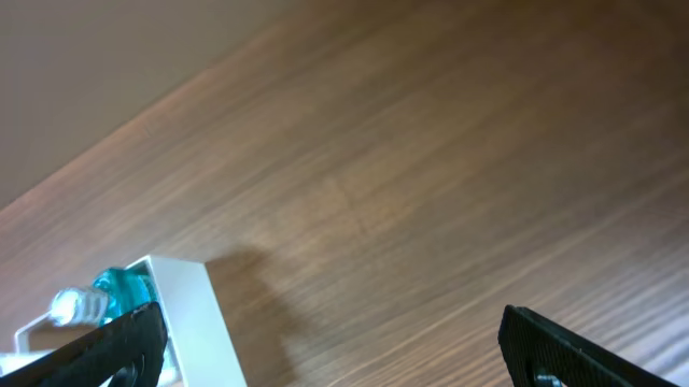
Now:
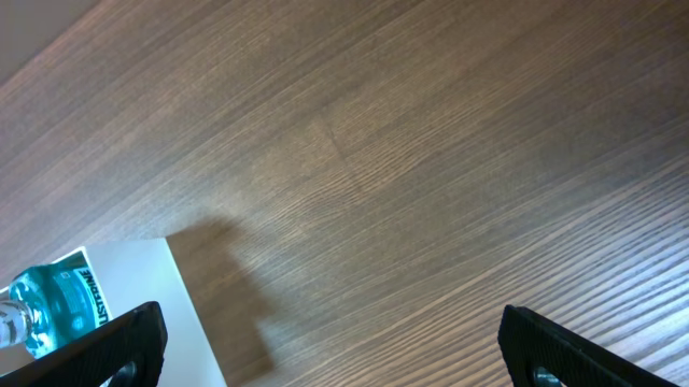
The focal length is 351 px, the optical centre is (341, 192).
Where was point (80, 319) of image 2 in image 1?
hidden
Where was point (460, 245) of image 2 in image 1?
[447, 279]
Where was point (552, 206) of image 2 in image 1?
[523, 247]
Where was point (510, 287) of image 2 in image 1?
[493, 315]
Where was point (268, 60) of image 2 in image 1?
[297, 132]
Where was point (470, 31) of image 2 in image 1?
[452, 113]
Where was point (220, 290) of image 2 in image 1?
[243, 316]
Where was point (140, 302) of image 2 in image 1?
[181, 314]
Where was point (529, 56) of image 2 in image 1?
[497, 131]
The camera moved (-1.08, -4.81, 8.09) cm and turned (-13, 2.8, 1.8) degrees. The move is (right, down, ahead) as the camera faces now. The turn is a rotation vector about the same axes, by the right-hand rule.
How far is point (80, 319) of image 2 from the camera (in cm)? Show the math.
In image 1: hidden, so can't triangulate
Estimated depth ~ 27.4 cm
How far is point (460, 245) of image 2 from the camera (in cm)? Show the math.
In image 1: (447, 279)
Lens distortion: small
Corrected for the turn = (447, 279) rotated by (13, -2.8, -1.8) degrees = (427, 194)
Parallax in y = 194 - 245 = -51 px
Pixels from centre = 194 - 192 = 2 px
Depth = (focal length * move down - pixels from centre * move ahead) / parallax = (351 * (-4.81) - 2 * 8.09) / (-51) = (-1688.31 - 16.18) / (-51) = -1704.49 / (-51) = 33.4 cm
